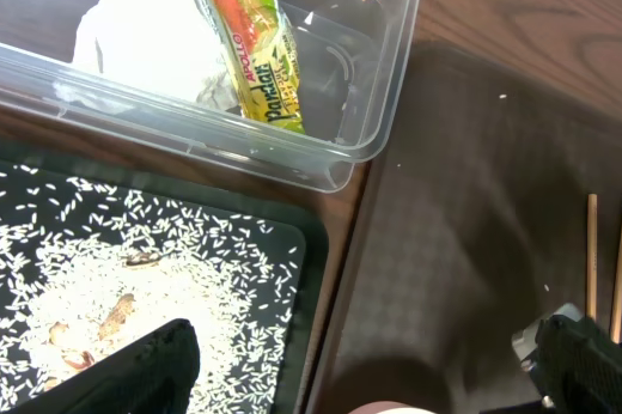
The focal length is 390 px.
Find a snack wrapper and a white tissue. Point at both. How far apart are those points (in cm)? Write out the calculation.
Snack wrapper: at (238, 7), depth ~ 25.6 cm
White tissue: at (148, 44), depth ~ 27.2 cm
Offset in the image plane ~ 7.1 cm
Depth offset = 27.2 - 25.6 = 1.6 cm
Distance = sqrt(offset in the image plane**2 + depth offset**2) = sqrt(7.1**2 + 1.6**2) = 7.3 cm
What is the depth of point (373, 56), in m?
0.329
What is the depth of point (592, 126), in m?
0.392
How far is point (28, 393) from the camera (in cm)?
23.7
